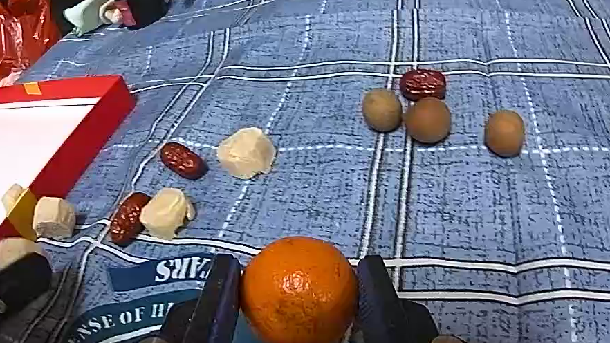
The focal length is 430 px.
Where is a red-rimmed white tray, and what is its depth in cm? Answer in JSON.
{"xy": [28, 135], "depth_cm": 33.2}
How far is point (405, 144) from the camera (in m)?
0.220
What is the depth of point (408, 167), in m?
0.206
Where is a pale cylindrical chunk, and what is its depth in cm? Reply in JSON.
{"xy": [171, 207], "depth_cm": 20.7}
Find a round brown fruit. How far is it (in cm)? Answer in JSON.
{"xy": [428, 119], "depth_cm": 20.5}
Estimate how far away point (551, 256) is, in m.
0.147
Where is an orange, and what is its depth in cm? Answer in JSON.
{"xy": [297, 285], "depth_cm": 10.7}
